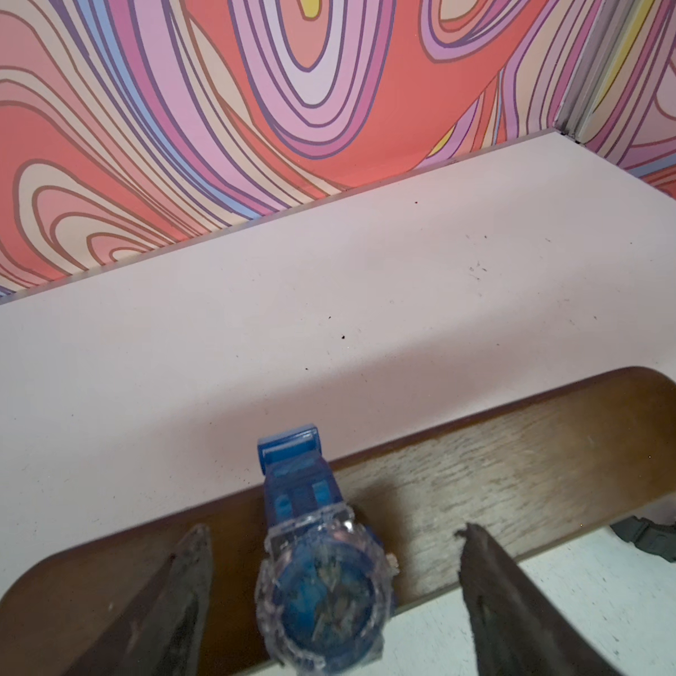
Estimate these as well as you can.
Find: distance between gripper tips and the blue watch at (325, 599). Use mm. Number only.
16

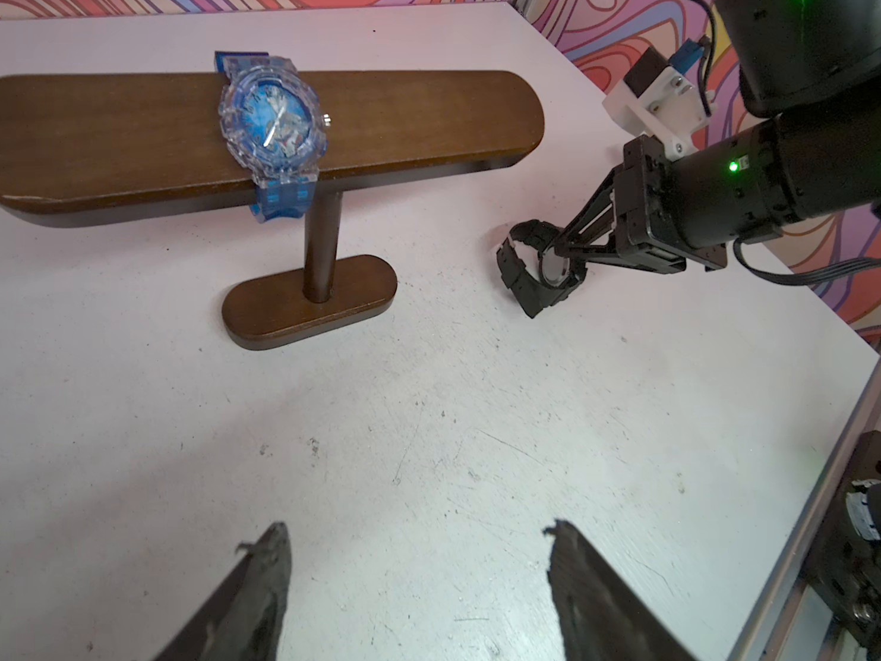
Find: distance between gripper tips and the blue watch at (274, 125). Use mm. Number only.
140

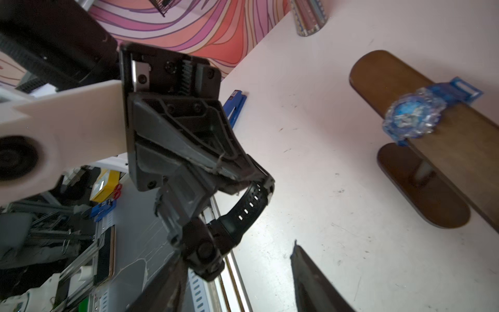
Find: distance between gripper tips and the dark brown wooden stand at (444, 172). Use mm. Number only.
186

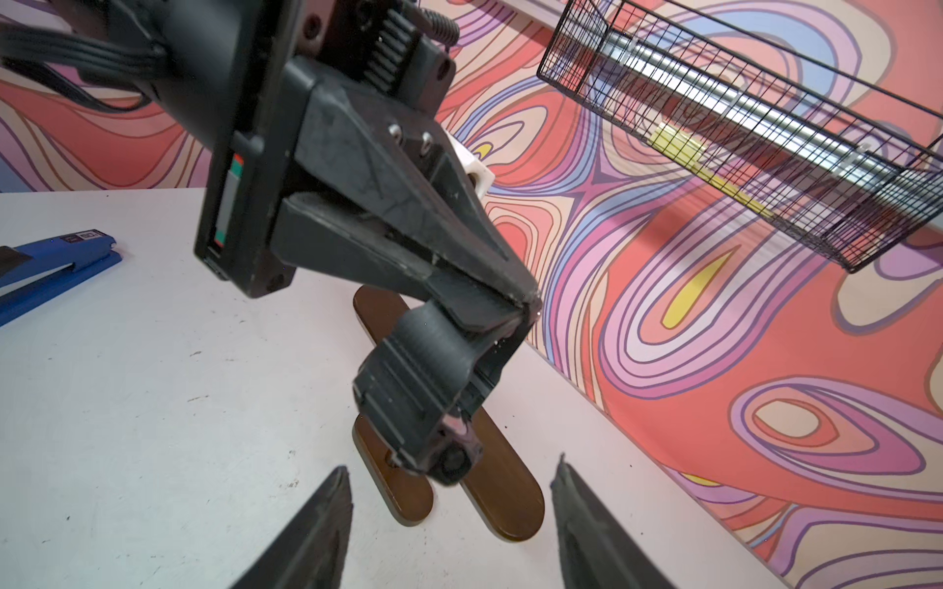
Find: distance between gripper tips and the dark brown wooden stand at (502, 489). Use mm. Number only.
177

